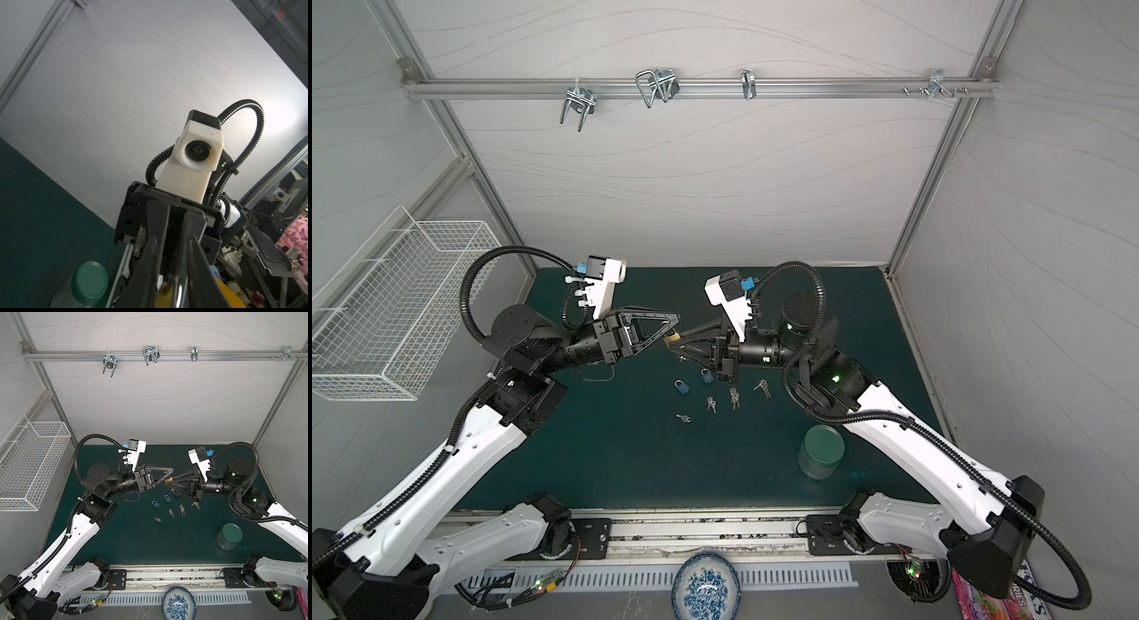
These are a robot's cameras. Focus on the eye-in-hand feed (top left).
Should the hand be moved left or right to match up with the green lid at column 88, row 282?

left

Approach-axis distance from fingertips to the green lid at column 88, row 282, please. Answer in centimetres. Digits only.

16.3

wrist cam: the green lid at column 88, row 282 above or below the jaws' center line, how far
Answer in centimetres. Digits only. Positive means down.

34.5

